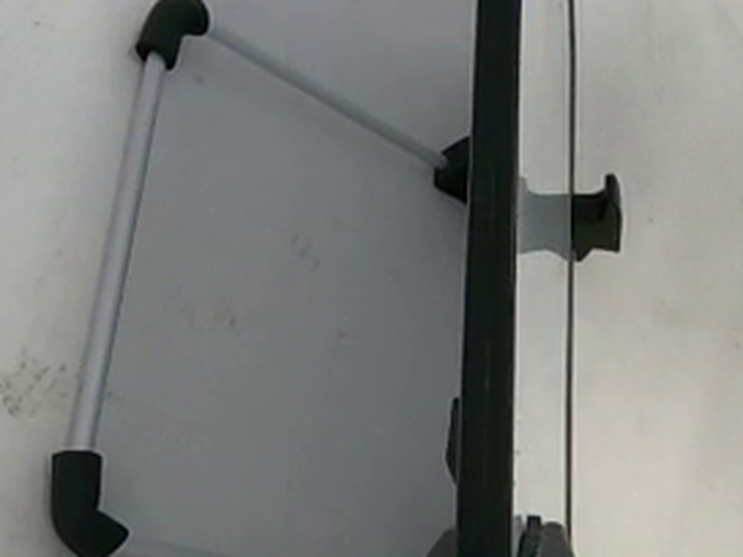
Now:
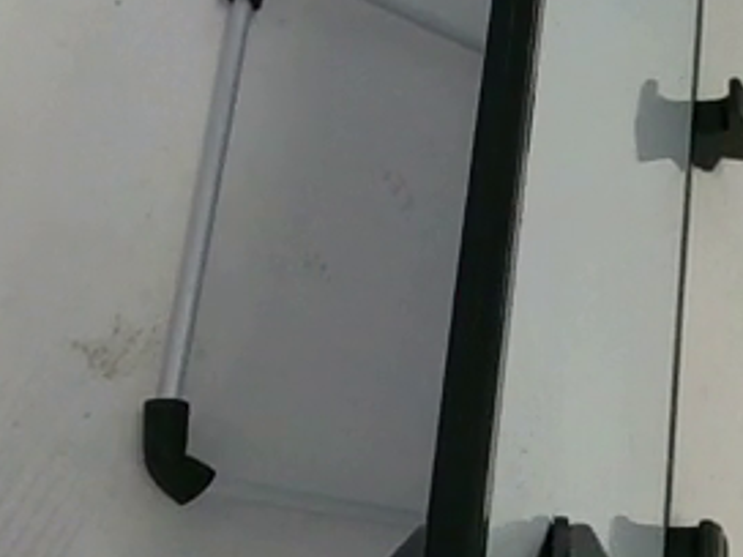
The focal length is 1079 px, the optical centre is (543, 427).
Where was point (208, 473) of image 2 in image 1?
[121, 532]
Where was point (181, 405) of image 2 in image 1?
[93, 458]
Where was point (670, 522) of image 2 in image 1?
out of view
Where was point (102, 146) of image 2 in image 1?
[15, 177]
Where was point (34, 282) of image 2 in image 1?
out of view
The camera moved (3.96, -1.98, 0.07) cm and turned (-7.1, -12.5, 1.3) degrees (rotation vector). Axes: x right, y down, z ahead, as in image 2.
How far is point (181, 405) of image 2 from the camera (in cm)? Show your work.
In image 1: (93, 458)
Lens distortion: small
With the camera's turn undone = (93, 458) rotated by (7.1, 12.5, -1.3) degrees = (348, 333)
Shift in x = 348 - 181 = 167 px
Pixels from centre = 348 - 543 = -195 px
Depth = (focal length · move right - pixels from centre · move ahead) / shift = (1079 · 3.96 - (-195) · 0.07) / 167 = (4272.84 - (-13.65)) / 167 = 4286.49 / 167 = 25.7 cm
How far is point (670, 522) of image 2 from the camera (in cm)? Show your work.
In image 1: out of view, so can't triangulate
Depth ≈ 33.6 cm
